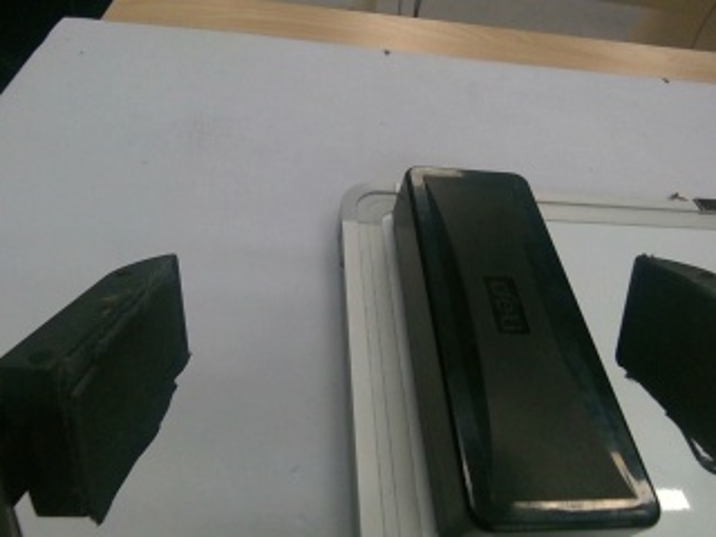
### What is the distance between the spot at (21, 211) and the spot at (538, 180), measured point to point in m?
~0.236 m

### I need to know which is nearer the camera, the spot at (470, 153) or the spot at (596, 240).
the spot at (596, 240)

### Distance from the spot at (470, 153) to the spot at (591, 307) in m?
~0.105 m

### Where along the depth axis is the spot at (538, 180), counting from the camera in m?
~0.249 m

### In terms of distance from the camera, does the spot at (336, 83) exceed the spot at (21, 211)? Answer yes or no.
yes

